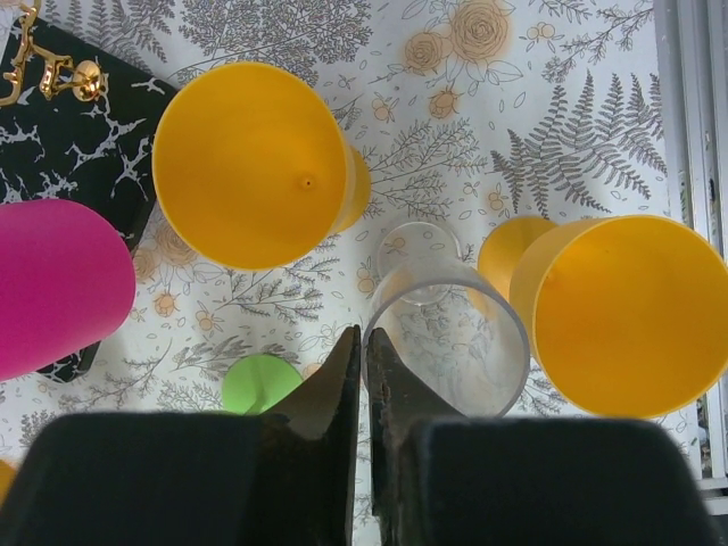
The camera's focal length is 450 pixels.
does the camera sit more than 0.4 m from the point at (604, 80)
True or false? False.
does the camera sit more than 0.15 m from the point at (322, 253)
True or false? True.
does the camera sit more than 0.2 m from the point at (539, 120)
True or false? True.
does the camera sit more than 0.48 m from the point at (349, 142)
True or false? False.
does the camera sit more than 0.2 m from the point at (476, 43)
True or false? True.
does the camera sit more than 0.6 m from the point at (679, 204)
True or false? False.
